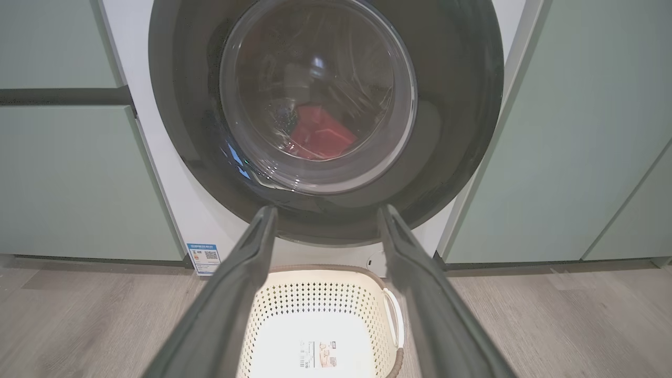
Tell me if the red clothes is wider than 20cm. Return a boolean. false
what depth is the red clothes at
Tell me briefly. Depth: 47.8cm.
